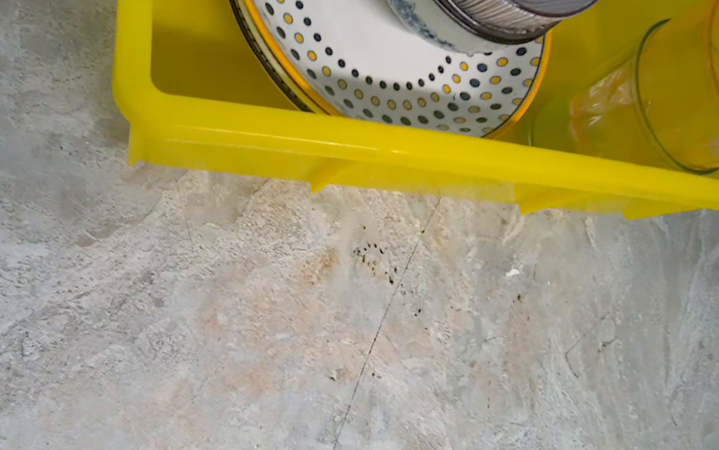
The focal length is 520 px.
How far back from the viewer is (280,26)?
0.877ft

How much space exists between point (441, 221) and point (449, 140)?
0.395 ft

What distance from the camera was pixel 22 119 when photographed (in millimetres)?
242

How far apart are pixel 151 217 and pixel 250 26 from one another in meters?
0.102

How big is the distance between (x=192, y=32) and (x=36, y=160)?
0.104 metres

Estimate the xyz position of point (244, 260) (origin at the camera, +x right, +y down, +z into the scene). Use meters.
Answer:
(-0.065, 0.019, 0.284)

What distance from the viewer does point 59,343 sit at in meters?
0.234

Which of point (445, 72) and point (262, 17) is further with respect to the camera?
point (445, 72)

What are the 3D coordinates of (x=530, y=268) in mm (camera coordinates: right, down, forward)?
(114, 30, 379)

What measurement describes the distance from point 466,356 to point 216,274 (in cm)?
16.9

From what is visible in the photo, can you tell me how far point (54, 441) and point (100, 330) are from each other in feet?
0.170

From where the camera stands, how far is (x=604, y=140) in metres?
0.321

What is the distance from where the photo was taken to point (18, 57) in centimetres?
24.6

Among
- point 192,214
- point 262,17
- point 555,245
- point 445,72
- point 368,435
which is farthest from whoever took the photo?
point 555,245

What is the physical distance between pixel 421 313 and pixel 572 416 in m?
0.137

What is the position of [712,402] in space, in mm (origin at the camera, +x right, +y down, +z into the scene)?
(274, 133, 445)

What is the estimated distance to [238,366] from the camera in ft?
0.898

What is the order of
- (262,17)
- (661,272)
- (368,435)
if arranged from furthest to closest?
(661,272) > (368,435) > (262,17)

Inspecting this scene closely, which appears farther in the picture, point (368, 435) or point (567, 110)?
point (567, 110)

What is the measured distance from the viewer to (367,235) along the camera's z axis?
323 mm

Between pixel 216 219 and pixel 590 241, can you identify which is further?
pixel 590 241

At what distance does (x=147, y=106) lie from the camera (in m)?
0.176

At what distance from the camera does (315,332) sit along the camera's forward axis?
11.71 inches
